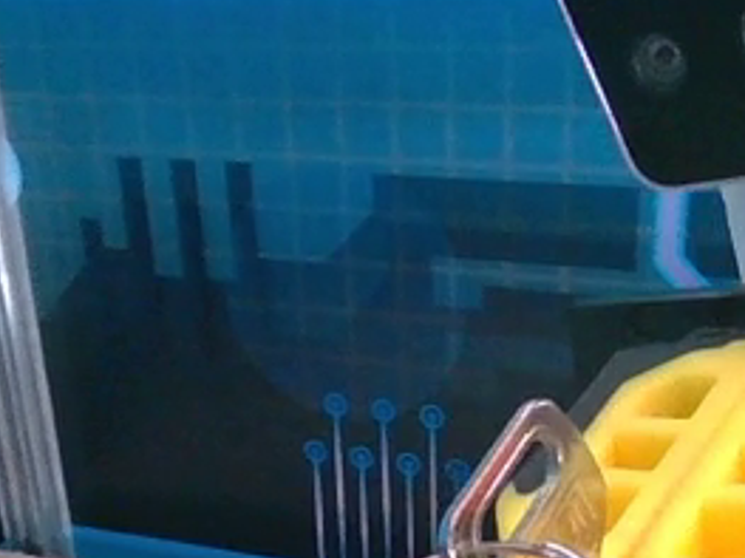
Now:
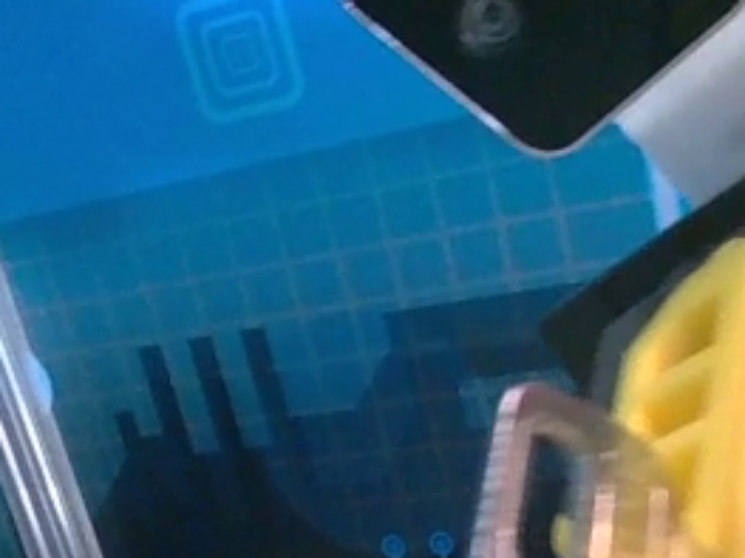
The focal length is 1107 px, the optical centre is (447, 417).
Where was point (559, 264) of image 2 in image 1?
[557, 163]
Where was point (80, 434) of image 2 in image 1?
[43, 231]
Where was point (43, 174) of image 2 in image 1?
out of view
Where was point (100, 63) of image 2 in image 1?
out of view
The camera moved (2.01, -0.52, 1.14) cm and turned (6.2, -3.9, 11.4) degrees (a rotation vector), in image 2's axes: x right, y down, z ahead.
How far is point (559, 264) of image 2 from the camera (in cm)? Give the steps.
Match in image 1: (557, 163)
Lens distortion: small
Corrected for the turn = (557, 163) rotated by (-6.2, 3.9, -11.4) degrees = (590, 261)
Disparity in x = 590 - 559 = 31 px
Pixels from centre = 590 - 447 = 143 px
Depth = (focal length * move right - pixels from centre * move ahead) / disparity = (1107 * 2.01 - 143 * 1.14) / 31 = (2225.07 - 163.02) / 31 = 2062.05 / 31 = 66.5 cm
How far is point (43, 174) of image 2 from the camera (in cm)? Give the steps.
Match in image 1: out of view, so can't triangulate
Depth by eye ~ 76.1 cm
